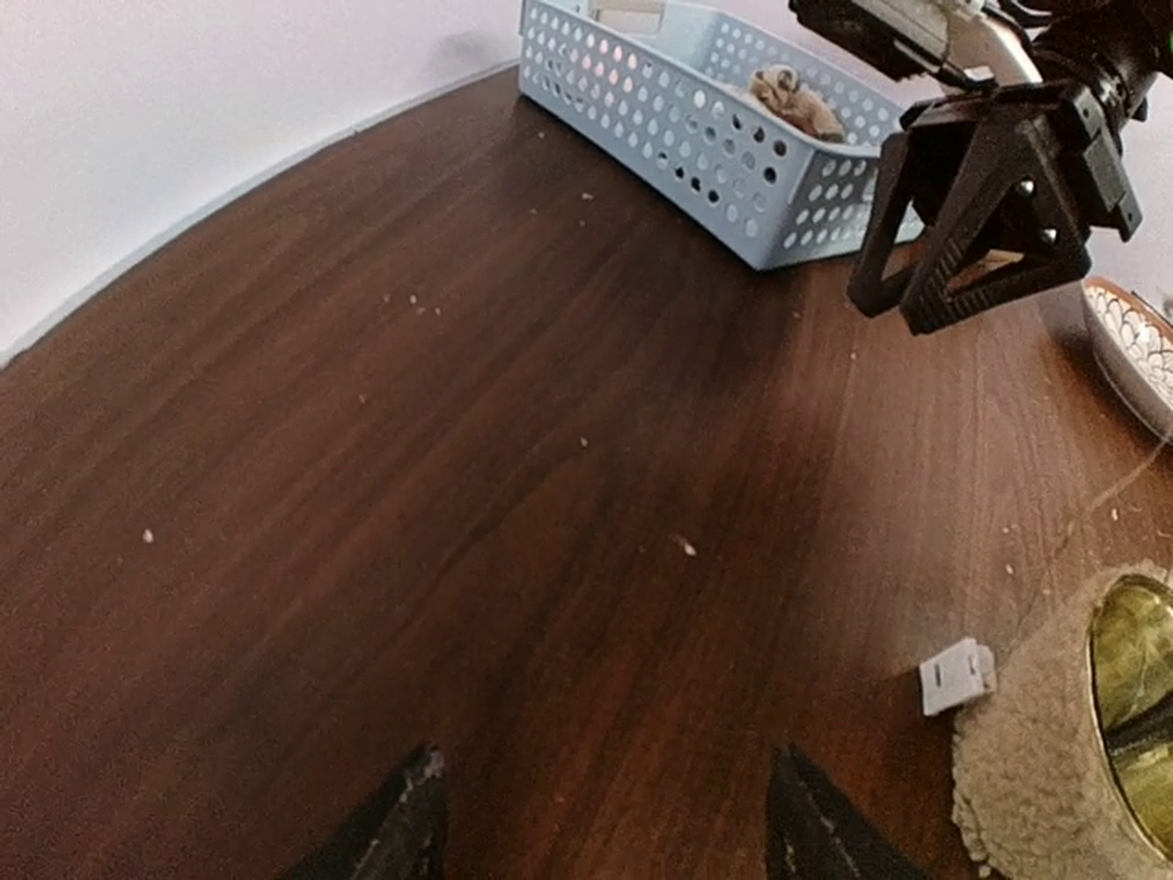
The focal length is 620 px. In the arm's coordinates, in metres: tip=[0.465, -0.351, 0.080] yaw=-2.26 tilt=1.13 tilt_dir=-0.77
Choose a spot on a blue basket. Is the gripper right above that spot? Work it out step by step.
Blue basket: at (695, 138)
Spot straight below the gripper: (566, 820)
Error right in the image ~ 0.047 m
Error up in the image ~ 0.305 m
Image right, in the arm's axes = (cos(yaw), sin(yaw)) = (cos(-2.26), sin(-2.26)) = (-0.636, -0.772)
Image up, in the arm's axes = (-sin(yaw), cos(yaw)) = (0.772, -0.636)
Move = error right * image right + error up * image up = 0.047 * (-0.636, -0.772) + 0.305 * (0.772, -0.636) = (0.206, -0.230) m
Target = tip + move = (0.465, -0.351) + (0.206, -0.230) = (0.671, -0.581) m
Distance to move = sqrt(0.206**2 + (-0.230)**2) = 0.309 m
Lined up (within 0.02 m)? 0.309 >= 0.02, so no
